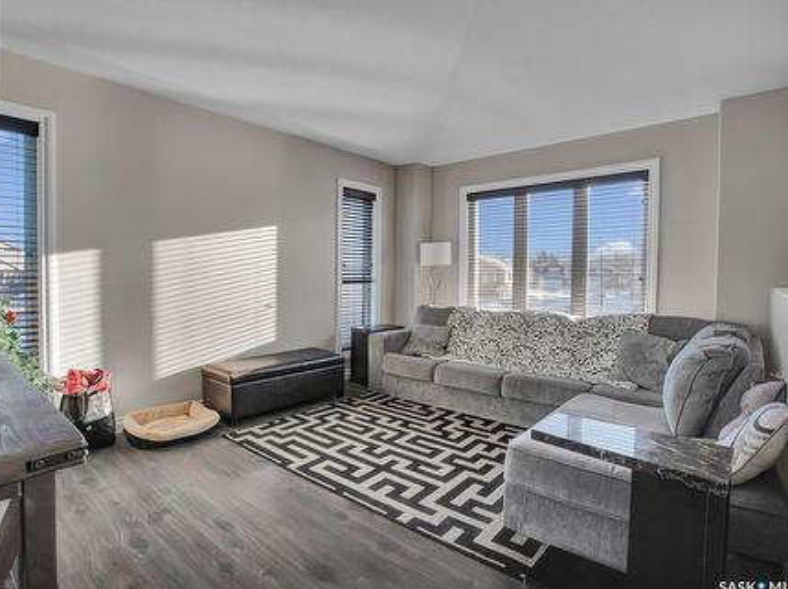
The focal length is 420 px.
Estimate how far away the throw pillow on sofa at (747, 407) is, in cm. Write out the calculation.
Edge pixels: (718, 433), (785, 389)
Physical size ≈ 33.9 cm
Size in pixels = sqrt((785 - 718)^2 + (433 - 389)^2) = 80 px
Depth = focal length * physical size / size in pixels = 420 * 33.9 / 80 = 178.0 cm
